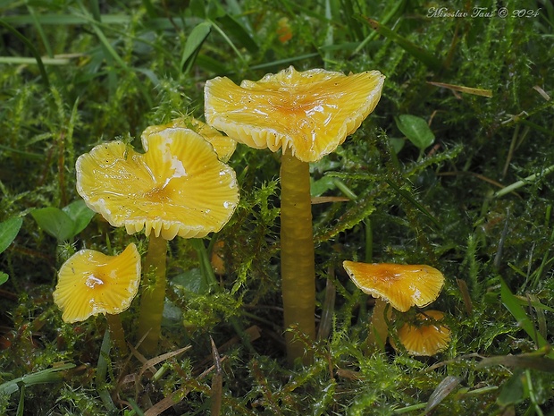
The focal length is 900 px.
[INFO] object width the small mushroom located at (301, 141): 2.4 cm.
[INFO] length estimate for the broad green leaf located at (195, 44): 1.0 cm.
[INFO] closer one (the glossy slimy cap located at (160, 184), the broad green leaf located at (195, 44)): The glossy slimy cap.
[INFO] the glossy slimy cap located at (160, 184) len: 2.6 cm.
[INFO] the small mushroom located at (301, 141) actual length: 4.8 cm.
